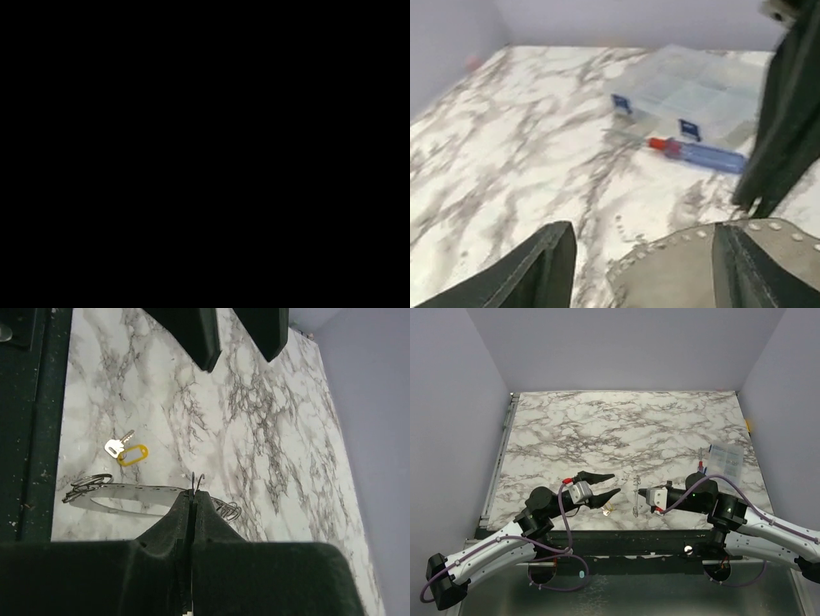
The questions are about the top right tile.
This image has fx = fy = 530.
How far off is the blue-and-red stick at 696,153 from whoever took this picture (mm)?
about 590 mm

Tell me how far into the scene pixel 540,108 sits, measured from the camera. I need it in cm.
about 78.3 cm

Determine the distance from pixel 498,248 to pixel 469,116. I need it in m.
about 0.306 m

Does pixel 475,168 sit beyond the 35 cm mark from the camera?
yes

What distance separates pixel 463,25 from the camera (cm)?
about 93.6 cm

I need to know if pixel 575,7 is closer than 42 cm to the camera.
no

